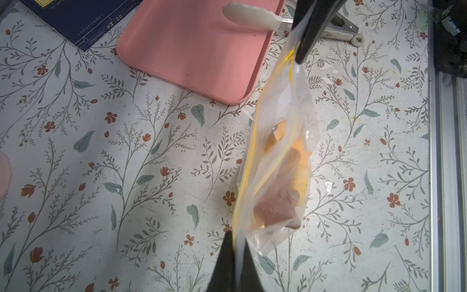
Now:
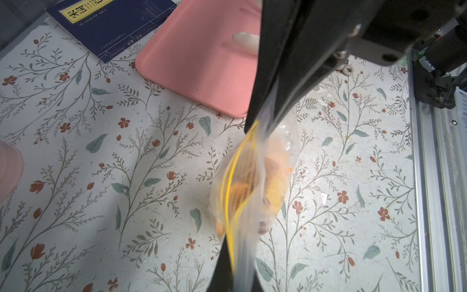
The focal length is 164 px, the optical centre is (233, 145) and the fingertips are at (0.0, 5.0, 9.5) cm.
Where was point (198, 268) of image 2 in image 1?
[198, 264]
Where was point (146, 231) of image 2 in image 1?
[143, 230]
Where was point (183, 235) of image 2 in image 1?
[180, 233]
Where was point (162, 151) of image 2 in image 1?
[154, 145]
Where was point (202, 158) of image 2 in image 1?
[196, 150]
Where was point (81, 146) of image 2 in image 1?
[68, 146]
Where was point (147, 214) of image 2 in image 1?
[142, 212]
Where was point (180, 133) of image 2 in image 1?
[171, 125]
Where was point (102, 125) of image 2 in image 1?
[88, 122]
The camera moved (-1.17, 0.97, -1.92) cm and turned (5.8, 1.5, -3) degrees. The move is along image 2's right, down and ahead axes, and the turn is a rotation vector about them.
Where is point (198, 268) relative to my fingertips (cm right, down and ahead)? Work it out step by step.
Same point in image 1: (198, 264)
Lens distortion: small
Corrected for the turn = (198, 264) rotated by (-5.8, -1.5, 3) degrees = (183, 290)
Parallax in y = 290 - 268 = 22 px
Pixels from centre = 290 - 145 = 145 px
Depth = (focal length * move down - pixels from centre * move ahead) / parallax = (164 * 0.97 - 145 * (-1.92)) / 22 = (159.08 - (-278.4)) / 22 = 437.48 / 22 = 19.9 cm
Right of the camera: about -4.3 cm
Down from the camera: about 14.0 cm
Offset = (right, down, depth) - fingertips = (-4.3, 14.0, 19.9) - (0.0, 5.0, 9.5) = (-4.3, 9.0, 10.4) cm
Between the fingers? no
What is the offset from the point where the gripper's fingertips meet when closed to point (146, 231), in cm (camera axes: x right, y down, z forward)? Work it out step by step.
Same point in image 1: (143, 230)
Lens distortion: small
Corrected for the turn = (143, 230) rotated by (-5.8, -1.5, 3) degrees = (127, 248)
Parallax in x = 127 - 146 = -19 px
Pixels from centre = 127 - 233 = -106 px
Depth = (focal length * move right - pixels from centre * move ahead) / parallax = (164 * (-1.17) - (-106) * (-1.92)) / (-19) = (-191.88 - 203.52) / (-19) = -395.4 / (-19) = 20.8 cm
Right of the camera: about -11.1 cm
Down from the camera: about 10.2 cm
Offset = (right, down, depth) - fingertips = (-11.1, 10.2, 20.8) - (0.0, 5.0, 9.5) = (-11.1, 5.2, 11.3) cm
Between the fingers? no
